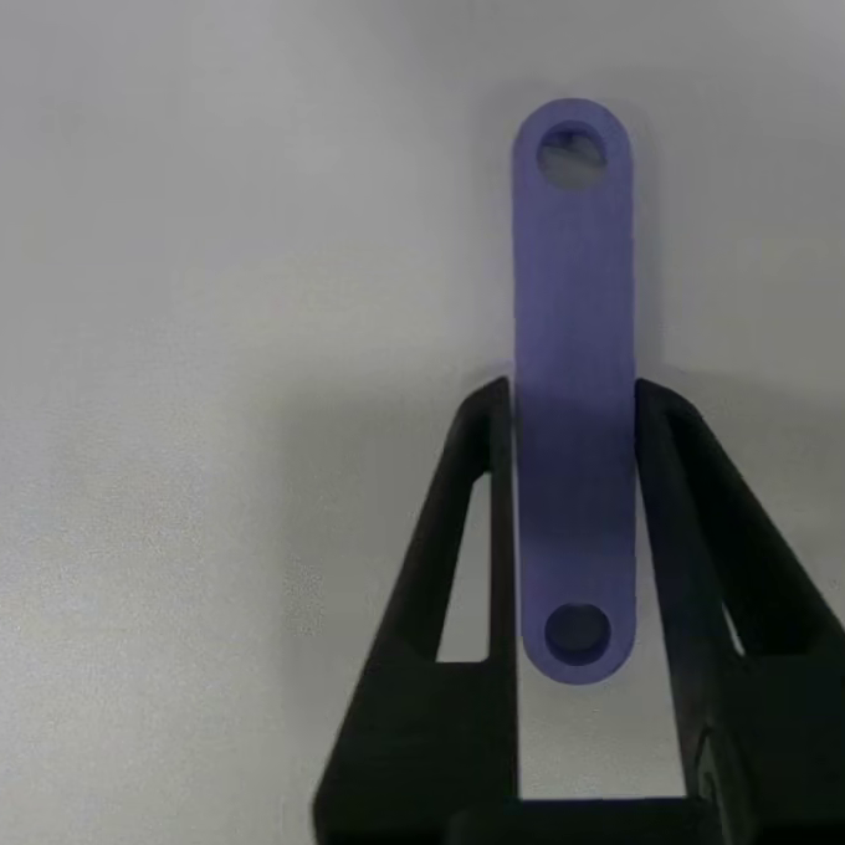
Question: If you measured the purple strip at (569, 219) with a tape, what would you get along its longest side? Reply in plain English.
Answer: 8 centimeters, roughly.

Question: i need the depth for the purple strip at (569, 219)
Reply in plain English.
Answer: It's 11 centimeters away.

